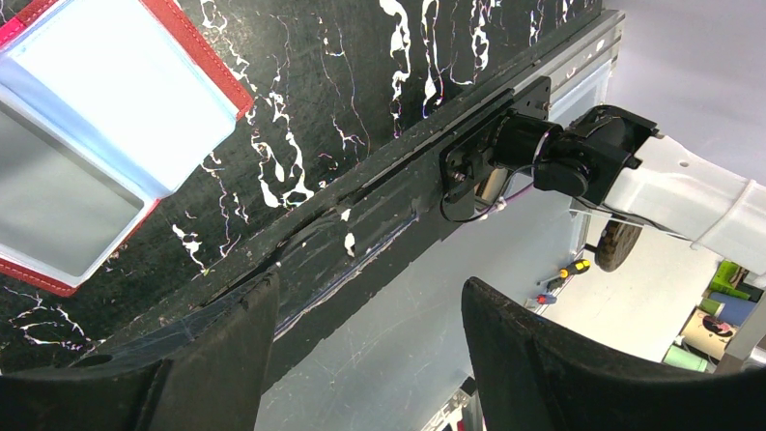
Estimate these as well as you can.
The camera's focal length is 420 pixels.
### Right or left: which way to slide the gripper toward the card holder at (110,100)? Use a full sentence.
Horizontally, the card holder is offset from the gripper to the left.

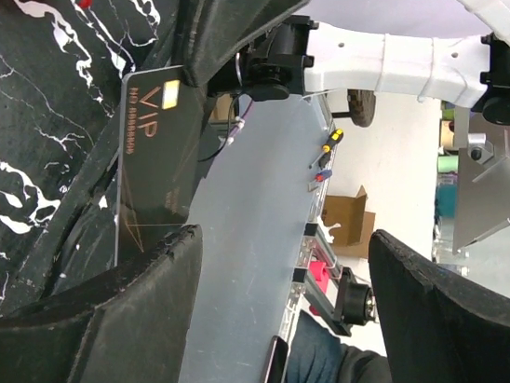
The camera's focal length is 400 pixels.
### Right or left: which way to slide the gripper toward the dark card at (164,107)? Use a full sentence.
Horizontally, the dark card at (164,107) is offset from the gripper to the left.

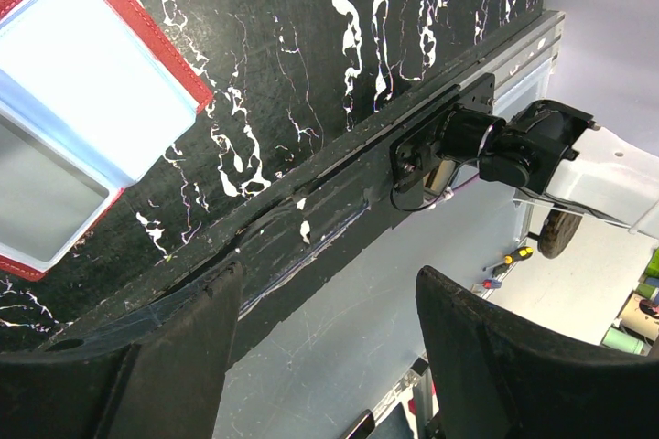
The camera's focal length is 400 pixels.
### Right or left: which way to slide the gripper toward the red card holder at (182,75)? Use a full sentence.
Horizontally, the red card holder is offset from the gripper to the left.

